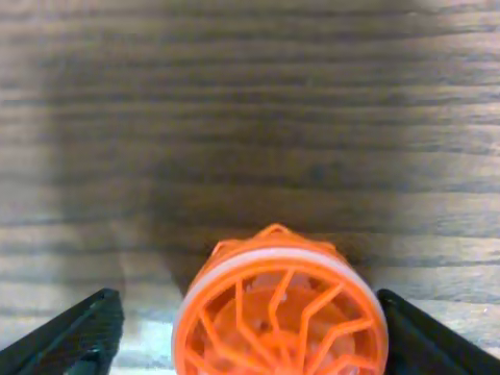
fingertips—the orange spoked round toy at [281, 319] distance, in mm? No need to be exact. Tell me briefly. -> I estimate 21 mm.
